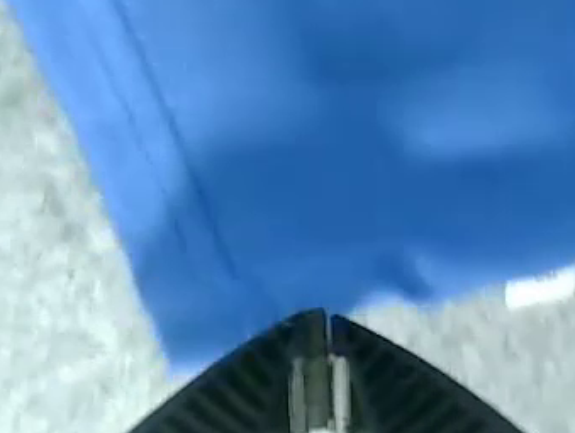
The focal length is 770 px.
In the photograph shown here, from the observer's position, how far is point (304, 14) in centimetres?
12.7

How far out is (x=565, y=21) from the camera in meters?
0.138

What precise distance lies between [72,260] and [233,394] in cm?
6.3

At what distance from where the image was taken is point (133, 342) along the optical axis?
0.576 ft

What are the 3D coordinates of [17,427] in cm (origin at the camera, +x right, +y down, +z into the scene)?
(-6.3, 5.0, 19.2)

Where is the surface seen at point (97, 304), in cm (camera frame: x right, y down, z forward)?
(-4.0, 1.9, 16.9)

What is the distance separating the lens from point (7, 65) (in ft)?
0.448

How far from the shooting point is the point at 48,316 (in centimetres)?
17.1

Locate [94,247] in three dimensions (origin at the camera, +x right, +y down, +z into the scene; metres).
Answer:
(-0.039, 0.006, 0.160)

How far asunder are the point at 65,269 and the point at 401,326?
0.237 feet

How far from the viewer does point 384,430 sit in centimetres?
10.5

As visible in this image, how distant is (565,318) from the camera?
171mm

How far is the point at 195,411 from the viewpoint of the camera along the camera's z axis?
0.109 meters

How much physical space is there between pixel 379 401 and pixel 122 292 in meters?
0.074

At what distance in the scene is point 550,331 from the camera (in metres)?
0.173

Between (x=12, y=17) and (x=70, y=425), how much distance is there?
0.103 metres

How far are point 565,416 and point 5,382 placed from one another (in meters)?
0.133

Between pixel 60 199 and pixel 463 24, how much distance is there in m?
0.083
